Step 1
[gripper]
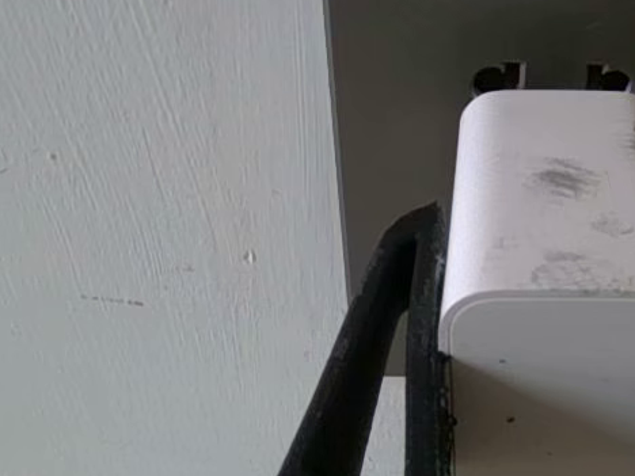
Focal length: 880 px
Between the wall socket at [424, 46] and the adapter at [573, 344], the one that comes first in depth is the adapter.
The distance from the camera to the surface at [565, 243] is 9.8cm.
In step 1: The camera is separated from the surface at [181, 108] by 15.8cm.
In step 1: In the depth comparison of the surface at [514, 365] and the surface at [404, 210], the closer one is the surface at [514, 365].
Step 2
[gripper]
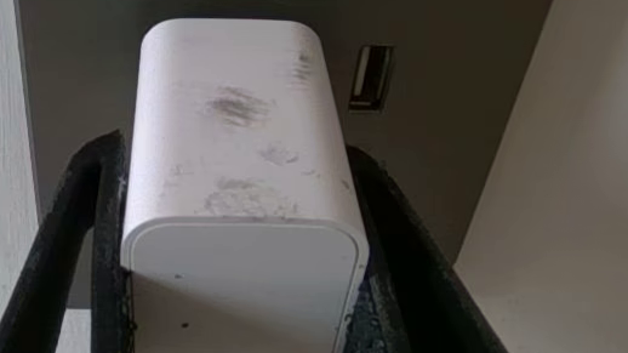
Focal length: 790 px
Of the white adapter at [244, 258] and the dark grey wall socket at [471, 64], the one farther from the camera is the dark grey wall socket.
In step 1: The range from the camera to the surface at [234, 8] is 14.6cm.
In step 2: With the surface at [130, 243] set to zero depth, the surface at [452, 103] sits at 4.9cm.
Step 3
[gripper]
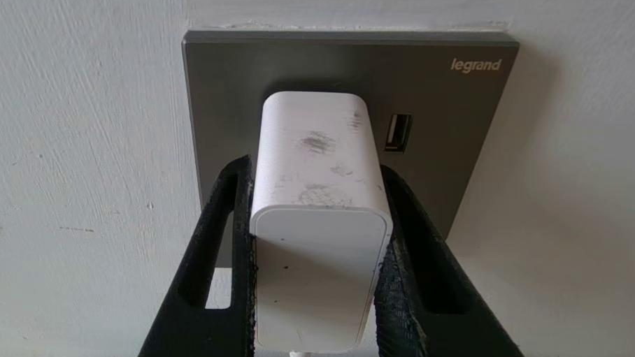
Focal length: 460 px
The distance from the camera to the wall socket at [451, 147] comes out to 13.9cm.
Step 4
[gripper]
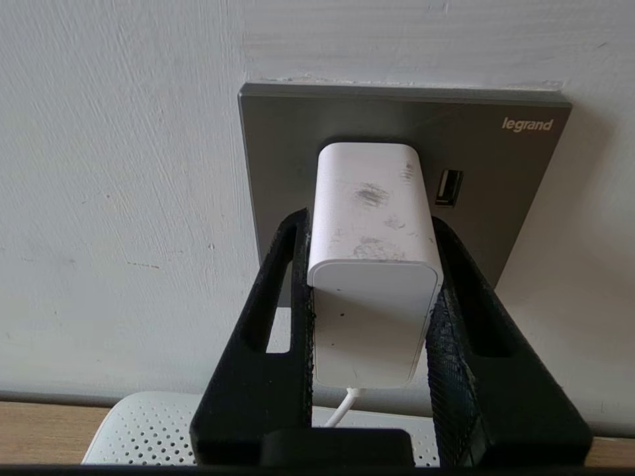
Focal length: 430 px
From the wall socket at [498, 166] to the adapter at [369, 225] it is 4.8cm.
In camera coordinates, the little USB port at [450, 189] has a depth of 12.6cm.
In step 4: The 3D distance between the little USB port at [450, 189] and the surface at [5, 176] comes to 14.6cm.
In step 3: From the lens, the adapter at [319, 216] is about 9.4cm away.
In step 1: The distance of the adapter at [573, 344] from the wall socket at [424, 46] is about 5.7cm.
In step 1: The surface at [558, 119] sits 11.5cm from the camera.
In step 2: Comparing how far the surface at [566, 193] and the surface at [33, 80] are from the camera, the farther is the surface at [566, 193].
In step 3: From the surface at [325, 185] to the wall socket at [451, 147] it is 5.7cm.
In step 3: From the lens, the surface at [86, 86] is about 12.6cm away.
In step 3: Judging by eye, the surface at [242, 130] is 12.9cm from the camera.
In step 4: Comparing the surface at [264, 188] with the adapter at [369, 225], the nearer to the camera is the adapter at [369, 225].
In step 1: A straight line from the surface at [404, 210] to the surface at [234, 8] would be 4.2cm long.
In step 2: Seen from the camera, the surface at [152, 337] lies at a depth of 10.6cm.
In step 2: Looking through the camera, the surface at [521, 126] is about 16.0cm away.
